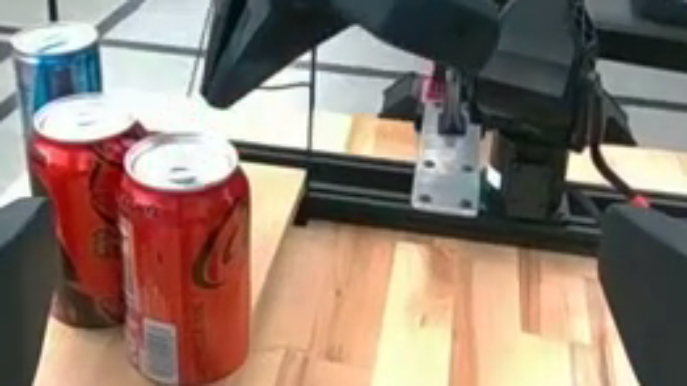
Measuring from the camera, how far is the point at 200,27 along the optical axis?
3.27 m

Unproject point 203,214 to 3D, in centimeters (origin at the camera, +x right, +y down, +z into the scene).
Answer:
(-6.7, 0.9, 40.4)

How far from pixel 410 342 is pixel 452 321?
37 mm

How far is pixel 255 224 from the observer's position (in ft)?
1.91

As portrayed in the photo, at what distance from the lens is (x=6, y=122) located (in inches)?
99.46

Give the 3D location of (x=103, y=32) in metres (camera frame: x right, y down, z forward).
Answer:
(-0.930, -0.616, 3.169)

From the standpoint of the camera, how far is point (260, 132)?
76.5 centimetres

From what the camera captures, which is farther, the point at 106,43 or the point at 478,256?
the point at 106,43

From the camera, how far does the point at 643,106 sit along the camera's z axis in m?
2.79

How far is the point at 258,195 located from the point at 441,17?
34.3 cm

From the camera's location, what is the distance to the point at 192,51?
3073mm

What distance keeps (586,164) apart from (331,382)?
0.34 meters

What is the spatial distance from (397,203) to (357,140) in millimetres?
128

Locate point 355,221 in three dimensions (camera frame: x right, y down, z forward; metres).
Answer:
(0.007, 0.021, 0.666)

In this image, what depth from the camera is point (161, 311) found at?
1.406 feet

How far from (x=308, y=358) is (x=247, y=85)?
22.8 cm

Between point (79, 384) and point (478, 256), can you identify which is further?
point (478, 256)

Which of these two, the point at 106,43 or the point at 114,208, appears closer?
the point at 114,208

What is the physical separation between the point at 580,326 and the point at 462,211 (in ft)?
0.39

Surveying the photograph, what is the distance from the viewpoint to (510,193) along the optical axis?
0.65 m

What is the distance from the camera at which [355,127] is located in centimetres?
79.5

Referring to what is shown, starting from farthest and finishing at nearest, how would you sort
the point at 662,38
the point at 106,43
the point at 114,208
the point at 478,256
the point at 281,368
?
the point at 106,43 > the point at 662,38 > the point at 478,256 > the point at 281,368 > the point at 114,208

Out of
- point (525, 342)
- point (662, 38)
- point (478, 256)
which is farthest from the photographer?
point (662, 38)
